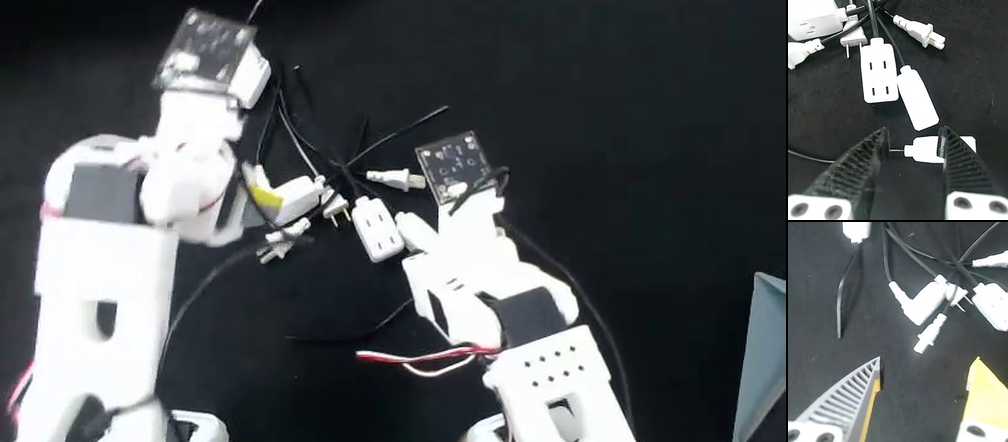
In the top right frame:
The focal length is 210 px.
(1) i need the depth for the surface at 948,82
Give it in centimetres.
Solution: Roughly 19.2 centimetres
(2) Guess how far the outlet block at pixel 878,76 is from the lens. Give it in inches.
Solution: Roughly 6.9 inches
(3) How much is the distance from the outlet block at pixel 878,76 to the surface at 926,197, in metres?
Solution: Roughly 0.113 metres
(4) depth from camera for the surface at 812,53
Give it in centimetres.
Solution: Roughly 20.1 centimetres
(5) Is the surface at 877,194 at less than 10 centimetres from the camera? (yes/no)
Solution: No
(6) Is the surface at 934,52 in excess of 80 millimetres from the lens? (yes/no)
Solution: Yes
